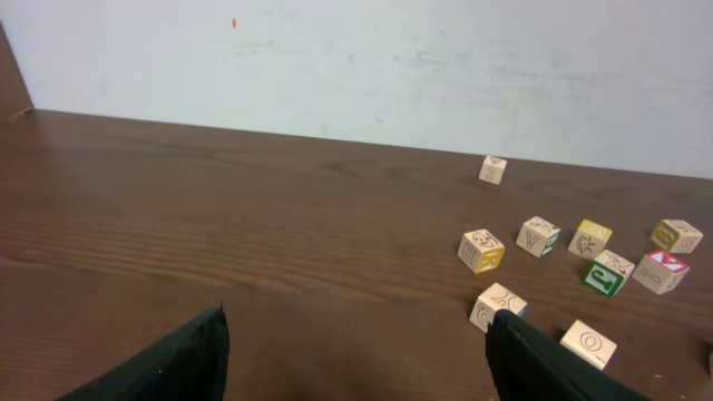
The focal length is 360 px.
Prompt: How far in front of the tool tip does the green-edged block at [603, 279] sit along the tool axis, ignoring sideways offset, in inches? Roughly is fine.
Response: 8in

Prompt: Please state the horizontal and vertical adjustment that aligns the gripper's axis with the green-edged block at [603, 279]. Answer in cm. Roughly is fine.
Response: 24cm to the right / 15cm down

